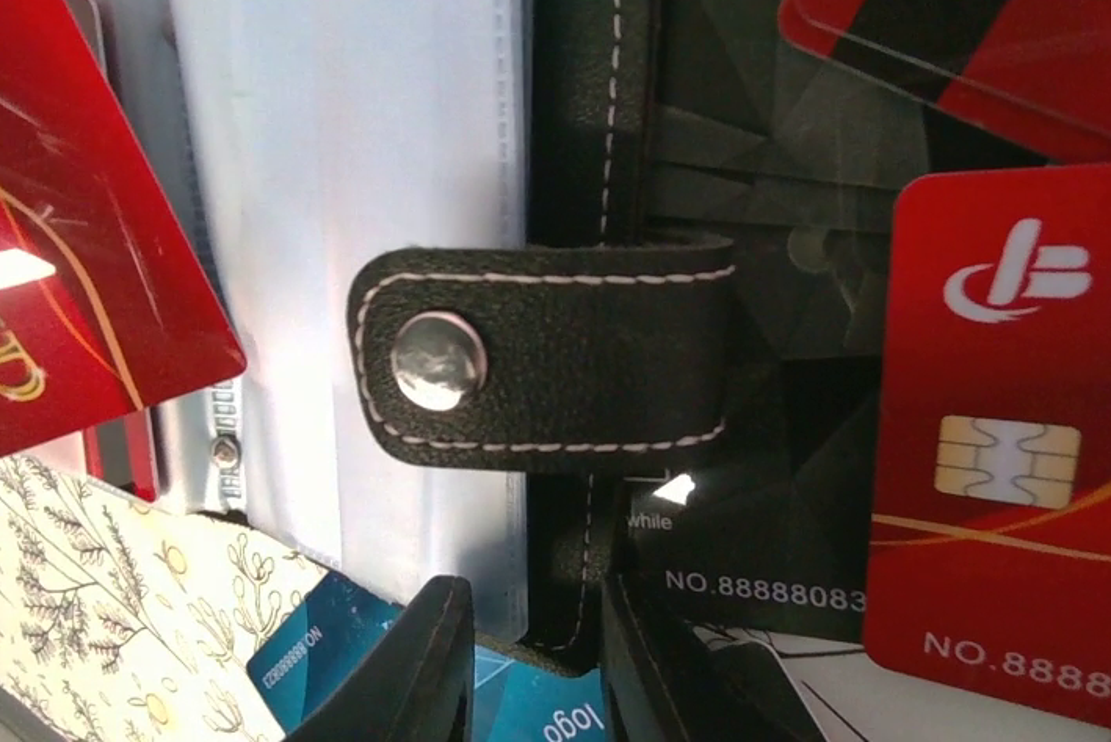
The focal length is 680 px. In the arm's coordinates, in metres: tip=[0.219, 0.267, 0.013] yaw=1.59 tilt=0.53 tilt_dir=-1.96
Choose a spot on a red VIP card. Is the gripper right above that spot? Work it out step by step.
Red VIP card: pixel (1030, 573)
Spot straight below the gripper: (546, 611)
Error right in the image ≈ 0.054 m
Error up in the image ≈ 0.019 m
Image right, in the arm's axes = (cos(yaw), sin(yaw)) = (cos(1.59), sin(1.59)) = (-0.019, 1.000)
Image up, in the arm's axes = (-sin(yaw), cos(yaw)) = (-1.000, -0.019)
Move = error right × image right + error up × image up = 0.054 × (-0.019, 1.000) + 0.019 × (-1.000, -0.019) = (-0.020, 0.054) m
New position = tip + move = (0.219, 0.267) + (-0.020, 0.054) = (0.199, 0.321) m
Distance to move = √((-0.020)² + 0.054²) = 0.058 m
Lined up (within 0.02 m)? 0.058 ≥ 0.02, so no
